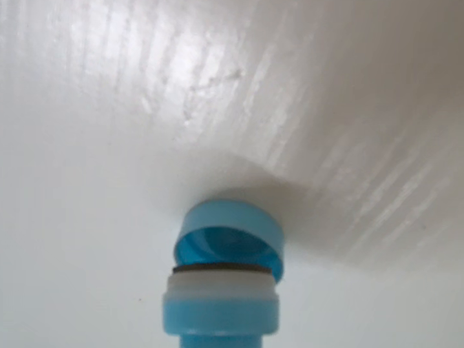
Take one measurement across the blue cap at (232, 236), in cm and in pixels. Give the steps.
Actual size ≈ 2.2 cm
Edge pixels: (182, 228), (283, 245)
Apparent size = sqrt((283 - 182)^2 + (245 - 228)^2) = 102 px
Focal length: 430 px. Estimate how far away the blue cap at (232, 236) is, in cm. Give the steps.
Distance = focal length * actual size / apparent size = 430 * 2.2 / 102 = 9.3 cm
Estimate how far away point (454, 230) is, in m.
0.094
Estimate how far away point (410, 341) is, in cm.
12.6
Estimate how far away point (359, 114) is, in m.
0.079
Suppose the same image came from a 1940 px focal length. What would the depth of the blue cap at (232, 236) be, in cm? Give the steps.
Distance = focal length * actual size / apparent size = 1940 * 2.2 / 102 = 41.8 cm
